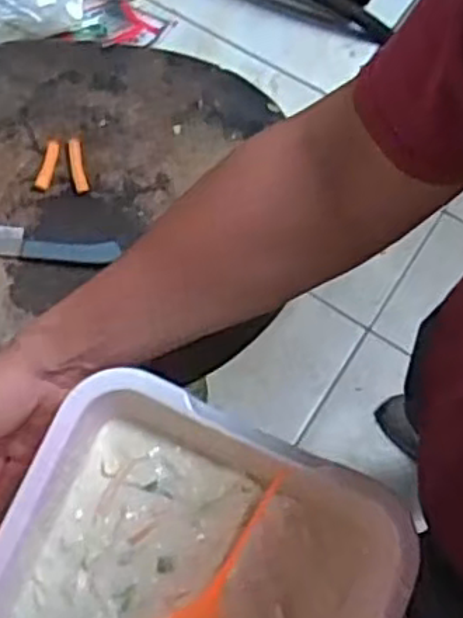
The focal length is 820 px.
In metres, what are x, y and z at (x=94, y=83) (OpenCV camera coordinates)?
(-0.128, -0.211, 0.743)

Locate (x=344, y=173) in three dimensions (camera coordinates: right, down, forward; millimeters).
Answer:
(60, -73, 435)

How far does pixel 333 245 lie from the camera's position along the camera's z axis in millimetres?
467

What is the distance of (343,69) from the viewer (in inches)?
31.92

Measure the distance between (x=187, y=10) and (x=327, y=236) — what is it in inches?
18.21

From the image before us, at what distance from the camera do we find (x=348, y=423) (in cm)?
147.0

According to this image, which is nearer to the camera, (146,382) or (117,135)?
(146,382)

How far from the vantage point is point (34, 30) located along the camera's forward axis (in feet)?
2.591

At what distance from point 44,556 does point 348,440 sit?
38.59 inches

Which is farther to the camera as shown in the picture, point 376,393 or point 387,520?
point 376,393

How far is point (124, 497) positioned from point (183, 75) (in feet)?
1.278

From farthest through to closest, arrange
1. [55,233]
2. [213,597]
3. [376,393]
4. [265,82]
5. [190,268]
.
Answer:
1. [376,393]
2. [265,82]
3. [55,233]
4. [213,597]
5. [190,268]

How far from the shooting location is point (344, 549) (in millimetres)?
550

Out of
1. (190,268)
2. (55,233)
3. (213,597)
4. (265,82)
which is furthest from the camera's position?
(265,82)

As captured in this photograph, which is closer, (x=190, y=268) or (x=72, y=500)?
(x=190, y=268)

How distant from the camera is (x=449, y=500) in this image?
613 millimetres

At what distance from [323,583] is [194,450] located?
0.116 m

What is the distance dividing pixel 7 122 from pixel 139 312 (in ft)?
1.008

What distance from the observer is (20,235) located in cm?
68.5

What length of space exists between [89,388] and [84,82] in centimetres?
33.9

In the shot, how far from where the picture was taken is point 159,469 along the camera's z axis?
22.13 inches

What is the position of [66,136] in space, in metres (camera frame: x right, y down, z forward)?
(-0.149, -0.156, 0.722)

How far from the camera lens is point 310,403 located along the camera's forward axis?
146.5 centimetres
